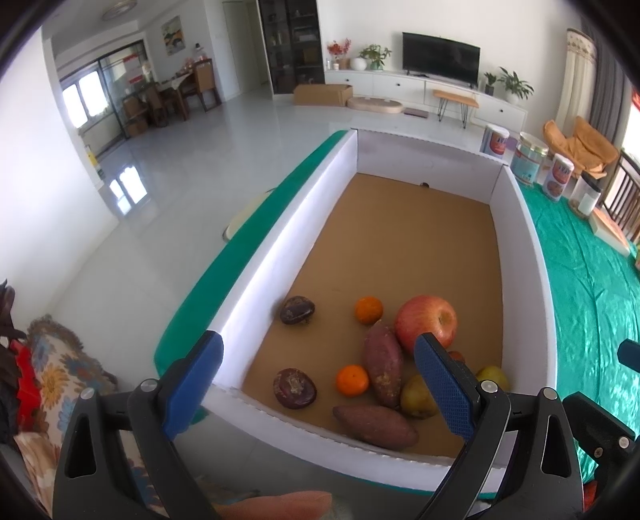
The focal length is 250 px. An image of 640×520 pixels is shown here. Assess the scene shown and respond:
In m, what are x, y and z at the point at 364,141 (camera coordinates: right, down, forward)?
(0.090, -0.231, 0.417)

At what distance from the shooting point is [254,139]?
1.992 meters

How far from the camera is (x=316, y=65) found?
7.562ft

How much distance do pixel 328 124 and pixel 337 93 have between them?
58.5 cm

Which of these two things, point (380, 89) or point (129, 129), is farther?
point (129, 129)

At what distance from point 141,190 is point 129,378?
1719 millimetres

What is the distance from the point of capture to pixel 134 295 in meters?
1.048

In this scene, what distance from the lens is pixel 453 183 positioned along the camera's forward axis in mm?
401

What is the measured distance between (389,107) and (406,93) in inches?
15.09

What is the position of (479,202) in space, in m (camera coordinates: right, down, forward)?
(0.318, -0.121, 0.397)

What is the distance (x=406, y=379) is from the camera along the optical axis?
0.225 m

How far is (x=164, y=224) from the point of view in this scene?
4.541 ft

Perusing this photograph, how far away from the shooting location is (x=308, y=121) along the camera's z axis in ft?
6.978

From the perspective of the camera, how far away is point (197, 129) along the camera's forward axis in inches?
99.96

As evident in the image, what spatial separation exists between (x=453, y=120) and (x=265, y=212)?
2723 mm

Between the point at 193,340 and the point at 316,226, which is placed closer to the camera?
the point at 193,340

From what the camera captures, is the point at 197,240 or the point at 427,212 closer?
the point at 427,212

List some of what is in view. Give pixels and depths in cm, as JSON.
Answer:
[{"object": "sweet potato", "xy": [384, 363], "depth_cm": 21.5}, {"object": "apple", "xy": [425, 323], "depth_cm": 21.1}]
